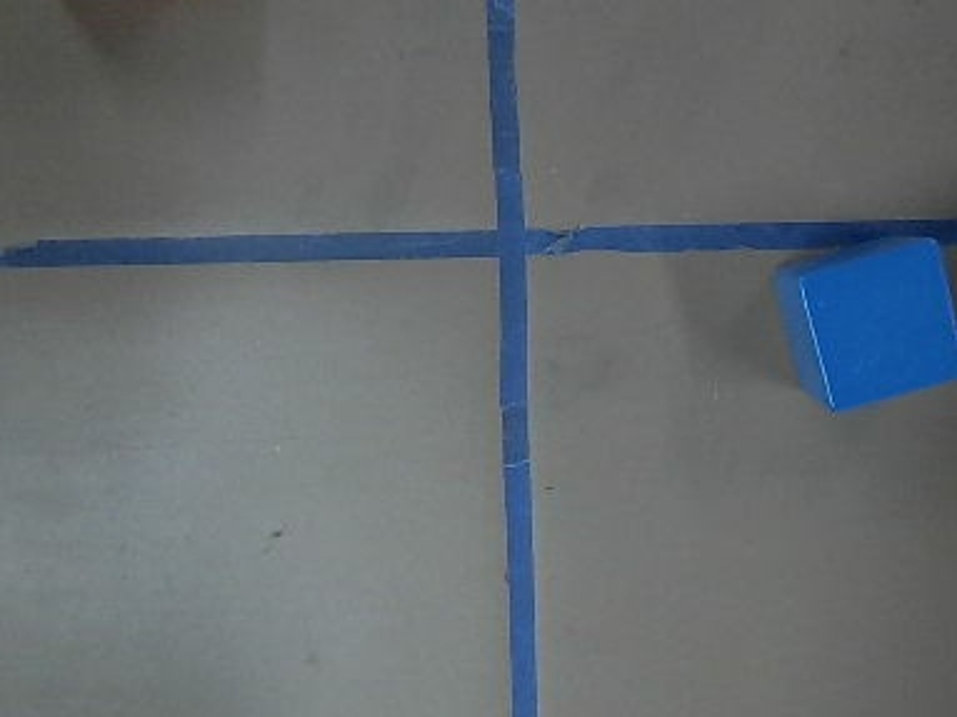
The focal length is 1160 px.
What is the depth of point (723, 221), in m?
0.44
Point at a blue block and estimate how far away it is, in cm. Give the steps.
Position in the image: (868, 313)
Opposite edges: (789, 343), (952, 302)
Size in pixels = √((952 - 789)² + (343 - 302)²) = 168 px
Real size ≈ 5.9 cm
Distance from the camera = focal length · real size / size in pixels = 1160 · 5.9 / 168 = 40.7 cm
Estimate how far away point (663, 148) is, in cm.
43.1
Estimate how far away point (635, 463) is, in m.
0.45
